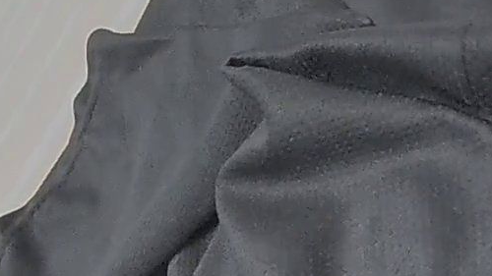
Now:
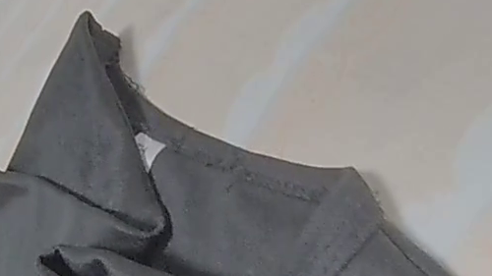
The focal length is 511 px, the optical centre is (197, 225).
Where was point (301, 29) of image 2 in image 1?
out of view
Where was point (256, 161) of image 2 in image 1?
out of view
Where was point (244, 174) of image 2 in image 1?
out of view
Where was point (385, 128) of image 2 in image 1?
out of view
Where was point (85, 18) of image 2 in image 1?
out of view
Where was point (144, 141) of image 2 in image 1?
out of view
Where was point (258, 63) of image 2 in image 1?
out of view
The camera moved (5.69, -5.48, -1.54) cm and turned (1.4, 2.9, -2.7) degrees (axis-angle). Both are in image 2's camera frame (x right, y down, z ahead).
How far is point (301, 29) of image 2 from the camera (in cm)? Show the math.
Match in image 1: out of view, so can't triangulate
Estimated depth ≈ 15.6 cm
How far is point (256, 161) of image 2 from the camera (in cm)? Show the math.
Match in image 1: out of view, so can't triangulate
Estimated depth ≈ 14.6 cm
